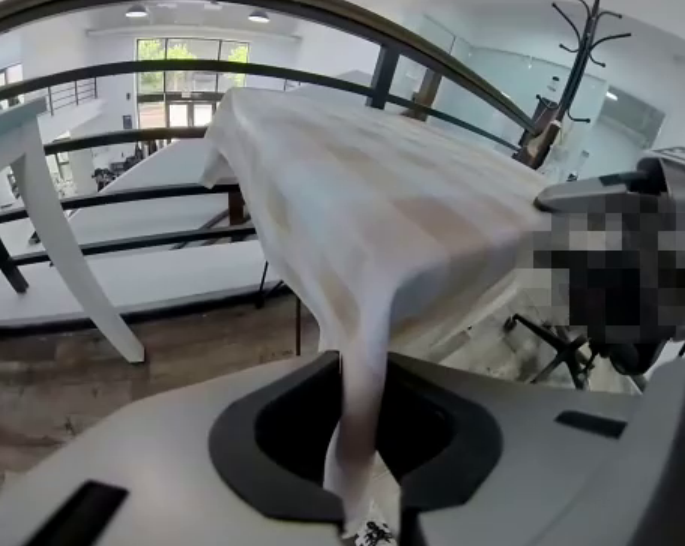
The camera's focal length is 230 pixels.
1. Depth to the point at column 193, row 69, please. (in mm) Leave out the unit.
362
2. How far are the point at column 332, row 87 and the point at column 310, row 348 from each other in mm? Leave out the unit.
841
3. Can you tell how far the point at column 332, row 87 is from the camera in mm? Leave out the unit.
549
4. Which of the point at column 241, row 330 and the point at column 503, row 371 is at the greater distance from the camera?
point at column 503, row 371
